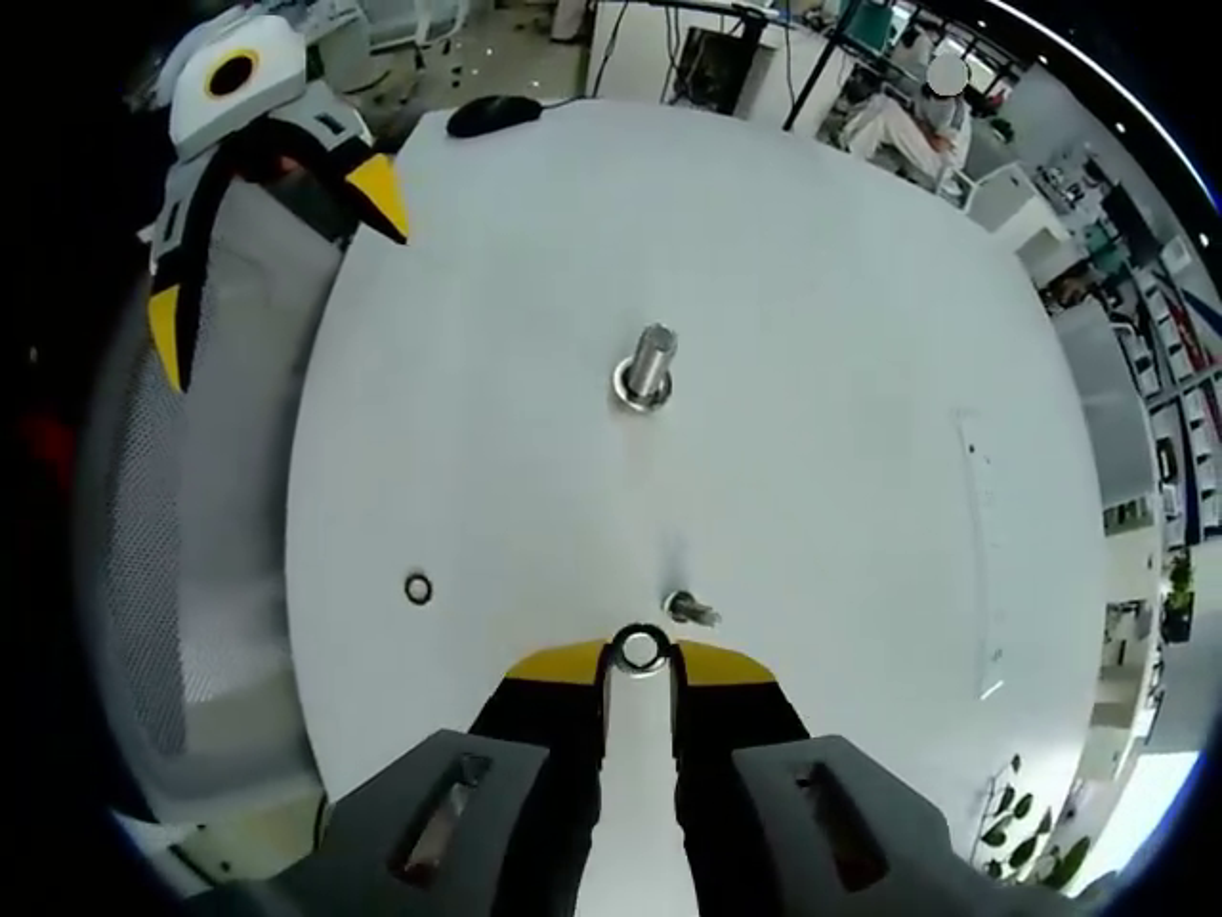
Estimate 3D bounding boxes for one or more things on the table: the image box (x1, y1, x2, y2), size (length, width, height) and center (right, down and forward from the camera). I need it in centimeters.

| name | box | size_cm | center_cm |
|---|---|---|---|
| metal bolt | [663, 590, 722, 627] | [1.4, 1.4, 5.1] | [3.7, 7.6, 19.4] |
| metal bolt | [613, 325, 678, 413] | [3.3, 2.3, 6.5] | [1.8, -4.6, 21.8] |

